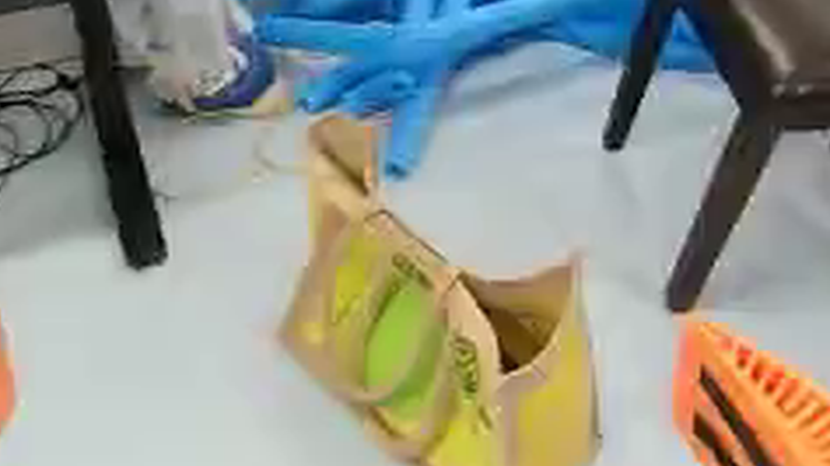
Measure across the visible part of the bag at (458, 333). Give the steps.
Actual span ≈ 45.7 cm
Opposite edges: (311, 212), (594, 446)
Span in the image = sqrt((594 - 311)^2 + (446 - 212)^2) = 367 px
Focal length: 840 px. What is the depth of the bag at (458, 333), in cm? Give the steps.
Distance from the camera = focal length * actual span / span in the image = 840 * 45.7 / 367 = 104.6 cm
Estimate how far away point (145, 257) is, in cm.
131.4
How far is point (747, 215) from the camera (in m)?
1.43
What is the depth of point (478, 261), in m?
1.35
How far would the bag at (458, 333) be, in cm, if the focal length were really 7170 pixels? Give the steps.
Distance from the camera = focal length * actual span / span in the image = 7170 * 45.7 / 367 = 892.8 cm
